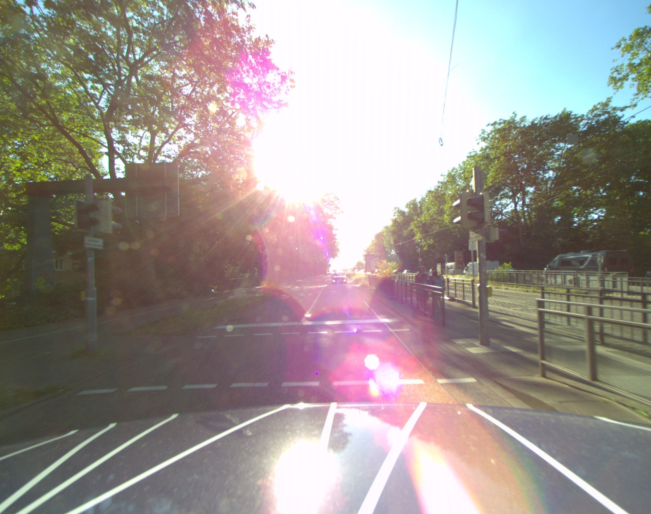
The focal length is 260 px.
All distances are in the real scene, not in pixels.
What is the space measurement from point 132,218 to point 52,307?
4.00m

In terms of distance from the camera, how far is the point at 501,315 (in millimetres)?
9199

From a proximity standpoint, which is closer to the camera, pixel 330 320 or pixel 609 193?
pixel 330 320

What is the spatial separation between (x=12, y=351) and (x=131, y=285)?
6.47 m

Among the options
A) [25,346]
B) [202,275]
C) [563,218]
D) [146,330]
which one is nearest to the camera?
[25,346]

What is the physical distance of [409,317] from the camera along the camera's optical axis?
28.7ft

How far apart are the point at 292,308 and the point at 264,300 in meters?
3.60

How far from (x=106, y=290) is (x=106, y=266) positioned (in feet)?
17.0

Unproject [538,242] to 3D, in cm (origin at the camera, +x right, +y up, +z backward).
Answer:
(2872, 189, -3473)

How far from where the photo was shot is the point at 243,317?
1048 centimetres

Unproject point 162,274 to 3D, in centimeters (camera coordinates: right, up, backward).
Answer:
(-1113, -125, -1840)

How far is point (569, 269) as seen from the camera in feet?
69.7

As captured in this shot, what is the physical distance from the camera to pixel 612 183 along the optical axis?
31109mm

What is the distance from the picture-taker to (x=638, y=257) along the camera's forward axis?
2460 cm

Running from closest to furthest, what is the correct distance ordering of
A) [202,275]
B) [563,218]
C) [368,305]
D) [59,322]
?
[59,322], [368,305], [202,275], [563,218]

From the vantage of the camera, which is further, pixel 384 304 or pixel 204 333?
pixel 384 304

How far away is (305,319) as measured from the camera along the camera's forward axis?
9.37 m

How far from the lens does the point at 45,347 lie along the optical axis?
6321mm

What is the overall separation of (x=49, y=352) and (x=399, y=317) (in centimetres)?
903

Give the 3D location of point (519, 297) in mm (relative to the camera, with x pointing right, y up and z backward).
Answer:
(10566, -2240, -13920)

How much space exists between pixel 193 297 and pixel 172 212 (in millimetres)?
9394

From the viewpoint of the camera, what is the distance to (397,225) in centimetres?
7265

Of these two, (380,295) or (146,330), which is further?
(380,295)
